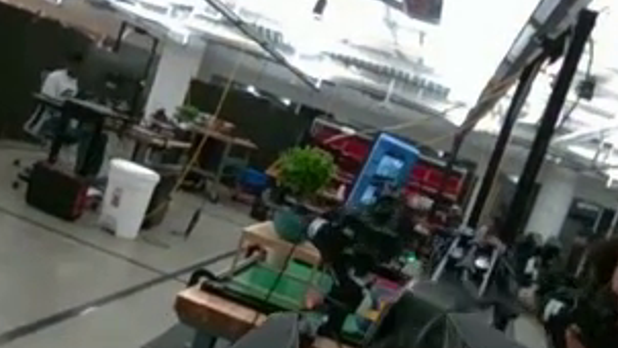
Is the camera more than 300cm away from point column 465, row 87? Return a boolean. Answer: true
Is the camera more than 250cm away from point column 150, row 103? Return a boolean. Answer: true
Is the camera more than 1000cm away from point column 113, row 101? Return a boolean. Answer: false
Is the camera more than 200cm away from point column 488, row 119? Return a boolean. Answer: true
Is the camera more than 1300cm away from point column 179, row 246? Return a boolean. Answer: false
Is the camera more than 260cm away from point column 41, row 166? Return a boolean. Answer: true
